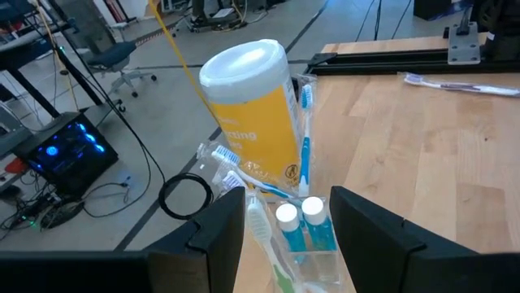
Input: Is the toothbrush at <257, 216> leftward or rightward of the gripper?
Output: Left, judging by the image.
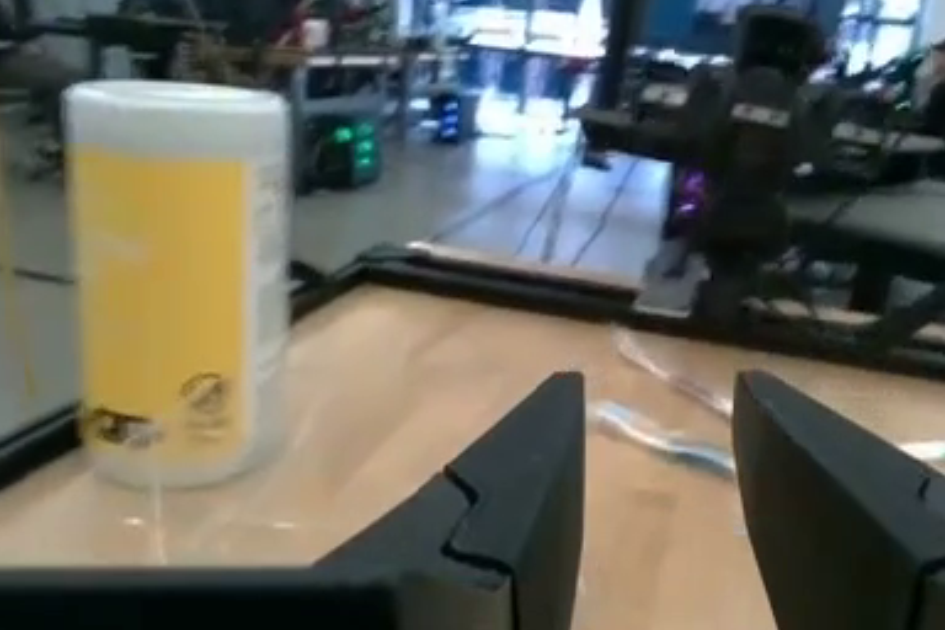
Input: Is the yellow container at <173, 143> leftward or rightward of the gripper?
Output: Left, judging by the image.
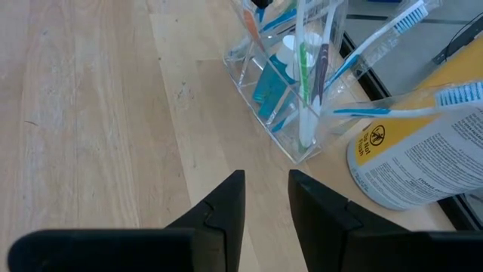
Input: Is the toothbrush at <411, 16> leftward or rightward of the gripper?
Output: Right, judging by the image.
